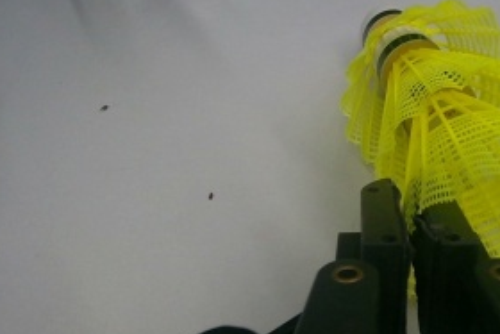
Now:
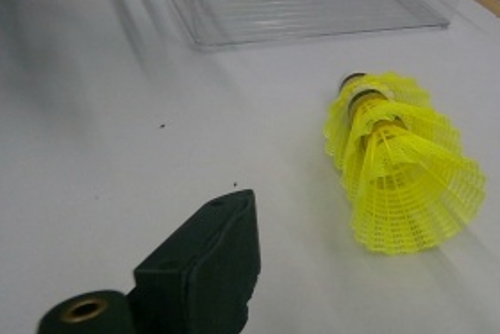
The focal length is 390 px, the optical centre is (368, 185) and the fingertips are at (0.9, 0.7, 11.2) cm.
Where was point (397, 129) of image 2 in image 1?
[461, 98]
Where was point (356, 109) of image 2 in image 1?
[390, 67]
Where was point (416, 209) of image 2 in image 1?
[493, 224]
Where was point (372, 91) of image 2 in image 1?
[413, 37]
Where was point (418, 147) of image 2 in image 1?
out of view
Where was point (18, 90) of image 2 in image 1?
out of view
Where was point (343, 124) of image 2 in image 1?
[371, 91]
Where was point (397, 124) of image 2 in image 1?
[462, 90]
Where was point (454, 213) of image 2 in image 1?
out of view
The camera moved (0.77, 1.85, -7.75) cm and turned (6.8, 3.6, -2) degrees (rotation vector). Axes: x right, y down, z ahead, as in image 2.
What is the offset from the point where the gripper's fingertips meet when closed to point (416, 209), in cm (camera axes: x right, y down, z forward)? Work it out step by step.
Same point in image 1: (493, 224)
Lens distortion: small
With the camera's turn undone = (493, 224) rotated by (-6.8, -3.6, 2) degrees = (466, 274)
Shift in y = 274 - 209 = 65 px
Pixels from centre = 274 - 185 = 89 px
Depth = (focal length * move down - pixels from centre * move ahead) / shift = (390 * 1.85 - 89 * (-7.75)) / 65 = (721.5 - (-689.75)) / 65 = 1411.25 / 65 = 21.7 cm
Right of the camera = (x - centre x) * depth / focal length = (416 - 368) * 21.7 / 390 = 2.7 cm
Down from the camera = (y - centre y) * depth / focal length = (209 - 185) * 21.7 / 390 = 1.3 cm
From the fingertips = (right, down, depth) - fingertips = (2.7, 1.3, 21.7) - (0.9, 0.7, 11.2) = (1.8, 0.6, 10.5) cm
Is that point where the fingertips would close? no
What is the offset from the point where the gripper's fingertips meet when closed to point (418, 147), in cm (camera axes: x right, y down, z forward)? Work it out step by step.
Same point in image 1: out of view, so can't triangulate
Depth by eye: about 18.3 cm
Right of the camera = (x - centre x) * depth / focal length = (418 - 368) * 18.3 / 390 = 2.3 cm
Down from the camera = (y - centre y) * depth / focal length = (147 - 185) * 18.3 / 390 = -1.8 cm
From the fingertips = (right, down, depth) - fingertips = (2.3, -1.8, 18.3) - (0.9, 0.7, 11.2) = (1.4, -2.5, 7.1) cm
Is that point where the fingertips would close? no
